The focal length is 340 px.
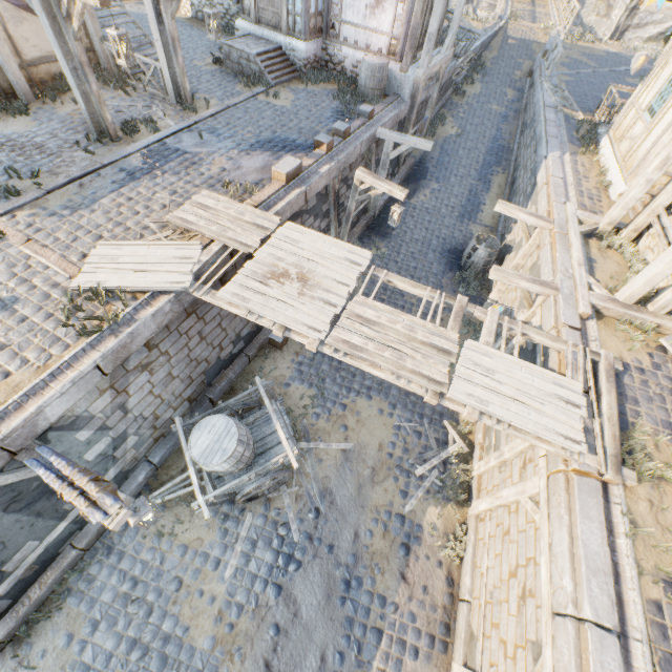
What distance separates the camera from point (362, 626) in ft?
20.4

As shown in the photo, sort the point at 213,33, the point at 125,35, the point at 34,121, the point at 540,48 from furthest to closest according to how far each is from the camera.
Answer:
the point at 540,48 → the point at 34,121 → the point at 213,33 → the point at 125,35

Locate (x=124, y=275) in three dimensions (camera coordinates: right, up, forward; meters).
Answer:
(-3.80, 1.08, 6.03)

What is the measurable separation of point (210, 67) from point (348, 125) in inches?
260

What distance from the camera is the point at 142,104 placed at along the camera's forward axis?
32.9 ft

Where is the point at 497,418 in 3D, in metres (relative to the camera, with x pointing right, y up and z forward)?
(2.48, -1.27, 5.16)

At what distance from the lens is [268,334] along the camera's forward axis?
9312 mm

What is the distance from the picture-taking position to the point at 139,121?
9.51 m

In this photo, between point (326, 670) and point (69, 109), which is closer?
point (326, 670)

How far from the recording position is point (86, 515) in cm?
433

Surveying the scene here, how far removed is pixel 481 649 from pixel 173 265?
844 cm

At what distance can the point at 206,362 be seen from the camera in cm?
776

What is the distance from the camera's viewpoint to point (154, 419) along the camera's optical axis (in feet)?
22.8

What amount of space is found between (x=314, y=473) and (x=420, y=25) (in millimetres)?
13969

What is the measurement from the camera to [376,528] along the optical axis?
7164 mm

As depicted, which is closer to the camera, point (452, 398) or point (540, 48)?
point (452, 398)

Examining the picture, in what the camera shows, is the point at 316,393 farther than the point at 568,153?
No

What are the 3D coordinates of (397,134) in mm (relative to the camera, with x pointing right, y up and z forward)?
(1908, 6246, 10438)

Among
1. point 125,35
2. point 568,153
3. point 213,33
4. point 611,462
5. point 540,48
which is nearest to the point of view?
point 611,462

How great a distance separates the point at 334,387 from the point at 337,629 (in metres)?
4.89

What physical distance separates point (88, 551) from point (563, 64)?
26.8 m

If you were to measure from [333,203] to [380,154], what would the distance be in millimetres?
3740

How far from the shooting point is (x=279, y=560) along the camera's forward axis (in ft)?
21.9
